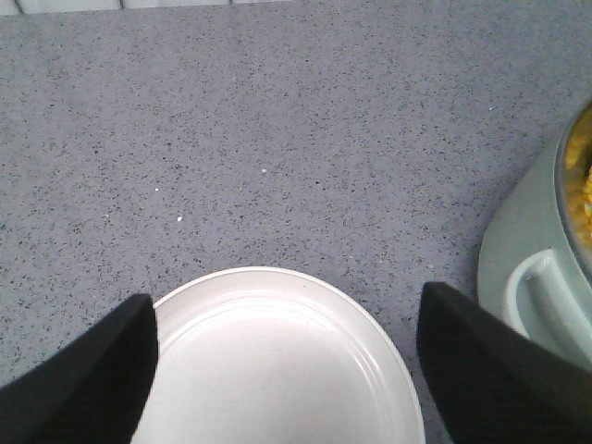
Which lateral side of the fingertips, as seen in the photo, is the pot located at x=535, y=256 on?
right
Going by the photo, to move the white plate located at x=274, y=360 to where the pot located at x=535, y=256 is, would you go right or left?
right
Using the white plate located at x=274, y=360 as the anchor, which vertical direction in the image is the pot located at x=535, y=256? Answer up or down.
up
